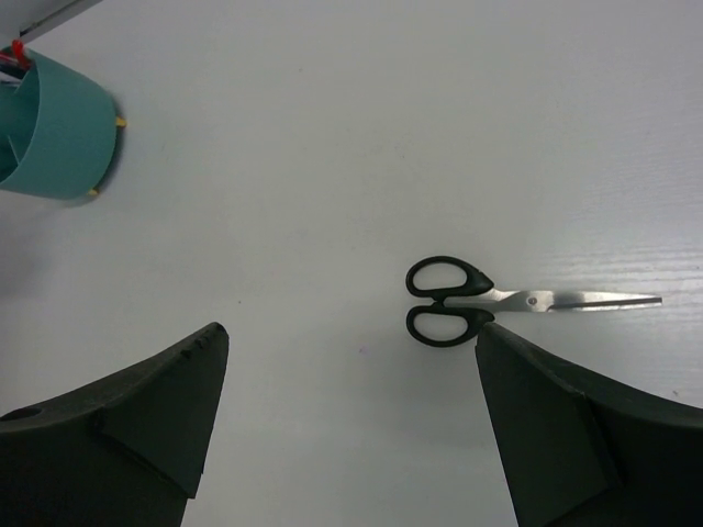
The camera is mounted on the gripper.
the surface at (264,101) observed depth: 40.3 centimetres.
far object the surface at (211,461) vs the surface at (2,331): The surface at (2,331).
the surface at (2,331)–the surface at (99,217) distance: 24.6 centimetres.
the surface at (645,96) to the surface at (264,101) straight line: 30.3 centimetres.
